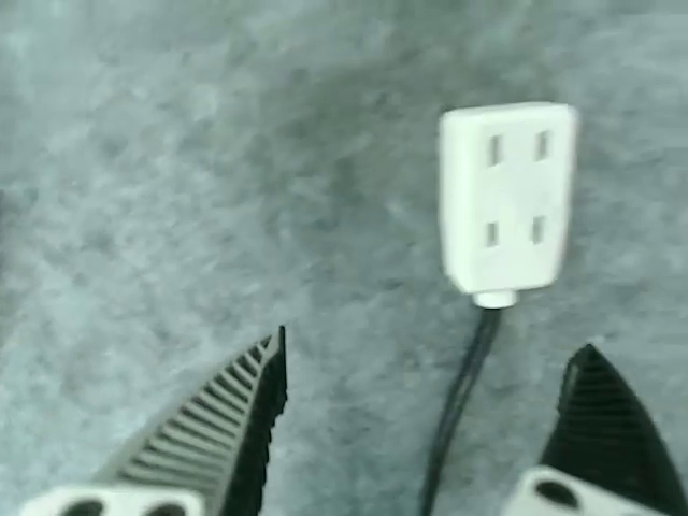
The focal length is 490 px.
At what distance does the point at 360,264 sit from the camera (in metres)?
0.138

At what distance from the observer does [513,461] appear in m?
0.171

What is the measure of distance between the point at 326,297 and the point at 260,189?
37 millimetres

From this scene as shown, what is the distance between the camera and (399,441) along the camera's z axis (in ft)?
0.545

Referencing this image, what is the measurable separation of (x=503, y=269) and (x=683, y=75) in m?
0.061

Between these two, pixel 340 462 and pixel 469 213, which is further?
pixel 340 462

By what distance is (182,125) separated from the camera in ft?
0.396

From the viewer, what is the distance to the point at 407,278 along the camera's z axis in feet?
0.458

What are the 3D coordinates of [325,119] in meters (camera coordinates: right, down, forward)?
(-0.002, -0.033, 0.120)

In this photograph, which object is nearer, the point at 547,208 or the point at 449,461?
the point at 547,208

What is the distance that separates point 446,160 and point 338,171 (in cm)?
2.8

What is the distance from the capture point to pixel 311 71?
4.52 inches

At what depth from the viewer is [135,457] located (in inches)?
3.20

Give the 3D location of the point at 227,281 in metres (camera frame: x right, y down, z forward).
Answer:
(-0.031, 0.008, 0.139)

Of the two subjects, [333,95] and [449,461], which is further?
[449,461]

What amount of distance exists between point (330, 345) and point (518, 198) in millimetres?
69

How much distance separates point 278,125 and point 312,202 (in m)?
0.022

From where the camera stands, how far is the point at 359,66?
0.114m

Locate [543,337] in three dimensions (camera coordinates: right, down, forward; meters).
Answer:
(0.063, 0.025, 0.149)

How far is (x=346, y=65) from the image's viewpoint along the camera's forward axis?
0.114 m
